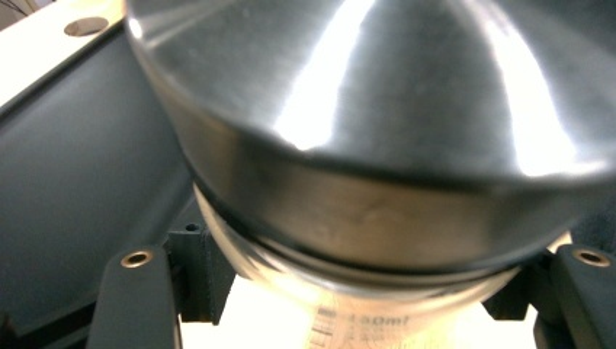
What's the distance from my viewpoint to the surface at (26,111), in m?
I'd estimate 0.275 m.
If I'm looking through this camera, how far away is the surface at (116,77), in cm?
Roughly 30.7 cm from the viewpoint.
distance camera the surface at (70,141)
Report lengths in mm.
255 mm or so.
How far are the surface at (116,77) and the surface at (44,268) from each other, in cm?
Roughly 19.3 cm.
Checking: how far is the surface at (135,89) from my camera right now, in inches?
It's about 11.7 in away.
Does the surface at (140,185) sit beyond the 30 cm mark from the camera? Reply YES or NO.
NO
